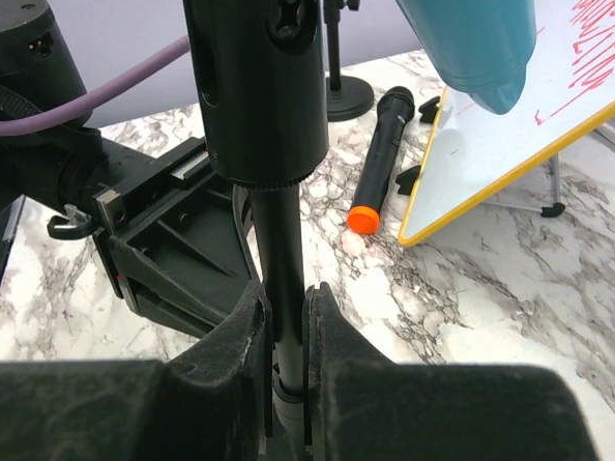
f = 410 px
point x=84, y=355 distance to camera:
14.1in
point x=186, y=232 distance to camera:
8.3in
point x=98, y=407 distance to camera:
1.3in
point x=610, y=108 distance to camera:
8.8in
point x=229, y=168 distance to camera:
3.2in
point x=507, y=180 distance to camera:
10.9in
